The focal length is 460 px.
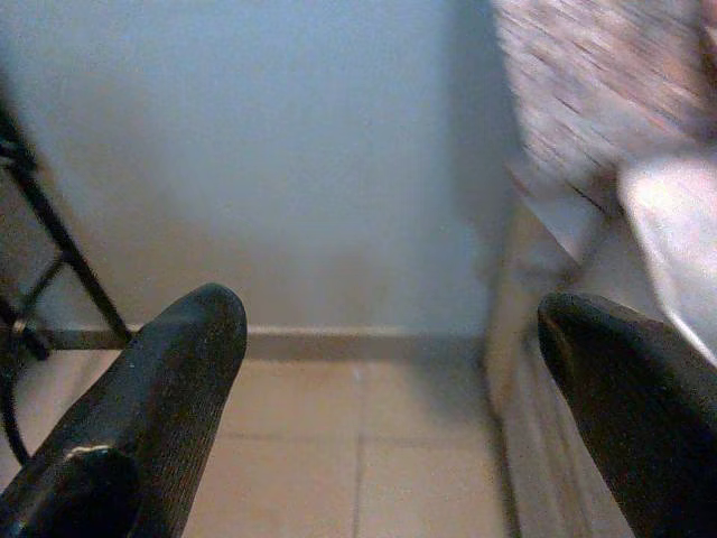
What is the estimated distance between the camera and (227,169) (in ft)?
2.156

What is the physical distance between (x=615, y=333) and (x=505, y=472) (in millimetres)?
748

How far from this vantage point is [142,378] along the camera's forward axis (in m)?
0.065

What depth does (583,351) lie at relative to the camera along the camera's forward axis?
86mm

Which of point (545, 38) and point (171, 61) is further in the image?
point (171, 61)

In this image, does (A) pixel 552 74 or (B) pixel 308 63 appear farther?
(B) pixel 308 63

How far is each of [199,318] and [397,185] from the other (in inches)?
23.08

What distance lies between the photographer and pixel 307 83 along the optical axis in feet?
1.850

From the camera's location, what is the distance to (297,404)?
2.802 ft

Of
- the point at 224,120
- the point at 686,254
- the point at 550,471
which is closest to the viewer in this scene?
the point at 686,254

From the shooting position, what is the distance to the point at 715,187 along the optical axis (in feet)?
1.069

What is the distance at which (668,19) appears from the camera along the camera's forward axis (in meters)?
0.357

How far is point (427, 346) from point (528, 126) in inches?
22.72

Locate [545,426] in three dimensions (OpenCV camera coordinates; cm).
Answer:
(21.9, 19.0, 53.1)

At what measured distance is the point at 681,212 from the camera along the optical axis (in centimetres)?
32.8

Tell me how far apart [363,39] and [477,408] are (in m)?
0.627

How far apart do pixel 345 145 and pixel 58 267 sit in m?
0.560

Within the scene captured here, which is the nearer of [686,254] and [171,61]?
[686,254]

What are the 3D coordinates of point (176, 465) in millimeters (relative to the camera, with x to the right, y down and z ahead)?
(-27, 30, 68)

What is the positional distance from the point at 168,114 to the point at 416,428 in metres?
0.635

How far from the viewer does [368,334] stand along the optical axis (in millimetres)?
865

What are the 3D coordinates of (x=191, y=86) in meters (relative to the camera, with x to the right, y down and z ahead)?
(-0.214, -0.228, 0.581)

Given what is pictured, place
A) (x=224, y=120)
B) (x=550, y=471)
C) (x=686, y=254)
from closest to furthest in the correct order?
(x=686, y=254) → (x=550, y=471) → (x=224, y=120)
